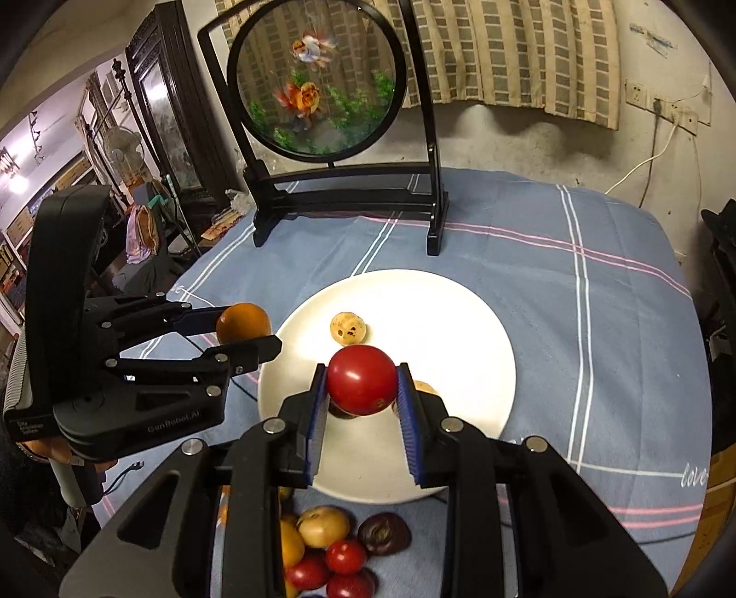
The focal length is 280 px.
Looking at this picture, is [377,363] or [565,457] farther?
[565,457]

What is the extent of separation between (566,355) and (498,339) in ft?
0.274

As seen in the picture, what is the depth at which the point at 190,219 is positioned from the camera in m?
1.639

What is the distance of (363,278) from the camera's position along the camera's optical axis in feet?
1.128

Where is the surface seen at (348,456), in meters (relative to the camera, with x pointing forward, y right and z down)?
(0.232, -0.014, 0.144)

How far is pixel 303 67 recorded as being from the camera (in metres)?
0.296

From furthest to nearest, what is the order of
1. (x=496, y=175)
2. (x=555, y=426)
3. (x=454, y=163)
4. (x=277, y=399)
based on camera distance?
(x=454, y=163) > (x=496, y=175) > (x=277, y=399) > (x=555, y=426)

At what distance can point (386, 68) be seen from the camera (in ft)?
0.896

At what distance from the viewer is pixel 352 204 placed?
1.542 feet

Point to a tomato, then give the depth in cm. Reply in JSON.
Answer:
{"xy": [361, 380], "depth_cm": 10.2}

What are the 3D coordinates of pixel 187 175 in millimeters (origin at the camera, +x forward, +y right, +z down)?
(1347, -1065, -751)

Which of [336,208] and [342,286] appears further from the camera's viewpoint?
[336,208]

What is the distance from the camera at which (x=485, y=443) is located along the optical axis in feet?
0.206

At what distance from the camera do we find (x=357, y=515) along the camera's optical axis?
7.70 inches

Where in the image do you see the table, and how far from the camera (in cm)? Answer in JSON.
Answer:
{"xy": [598, 299], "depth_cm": 25.7}

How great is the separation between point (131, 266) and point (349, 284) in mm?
2061

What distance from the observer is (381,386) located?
0.336ft

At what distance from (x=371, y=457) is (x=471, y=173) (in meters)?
0.537

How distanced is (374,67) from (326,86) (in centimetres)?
7.8
